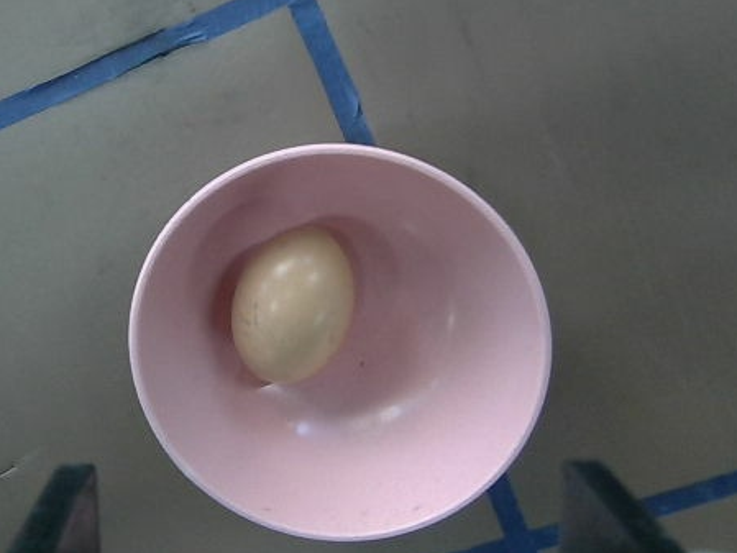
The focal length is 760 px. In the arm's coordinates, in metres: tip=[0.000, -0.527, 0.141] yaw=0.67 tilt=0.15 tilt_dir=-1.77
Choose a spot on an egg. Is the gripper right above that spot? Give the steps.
Egg: pixel (296, 302)
Going straight down, the gripper lands at: (336, 311)
Error right in the picture ≈ -0.014 m
Error up in the picture ≈ 0.003 m
Picture right, in the arm's axes = (cos(yaw), sin(yaw)) = (cos(0.67), sin(0.67)) = (0.784, 0.621)
Picture up, in the arm's axes = (-sin(yaw), cos(yaw)) = (-0.621, 0.784)
Move = error right * picture right + error up * picture up = -0.014 * (0.784, 0.621) + 0.003 * (-0.621, 0.784) = (-0.013, -0.006) m
New position = tip + move = (0.000, -0.527) + (-0.013, -0.006) = (-0.013, -0.533) m
Distance to move = sqrt((-0.013)^2 + (-0.006)^2) = 0.014 m
Lined up (within 0.02 m)? 0.014 < 0.02, so yes
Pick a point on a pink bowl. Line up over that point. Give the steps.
Pink bowl: pixel (458, 435)
Going straight down, the gripper lands at: (336, 311)
Error right in the picture ≈ 0.043 m
Error up in the picture ≈ -0.042 m
Picture right, in the arm's axes = (cos(yaw), sin(yaw)) = (cos(0.67), sin(0.67)) = (0.784, 0.621)
Picture up, in the arm's axes = (-sin(yaw), cos(yaw)) = (-0.621, 0.784)
Move = error right * picture right + error up * picture up = 0.043 * (0.784, 0.621) + (-0.042) * (-0.621, 0.784) = (0.060, -0.006) m
New position = tip + move = (0.000, -0.527) + (0.060, -0.006) = (0.060, -0.533) m
Distance to move = sqrt(0.060^2 + (-0.006)^2) = 0.060 m
Lined up before moving (within 0.02 m)? 0.060 >= 0.02, so no
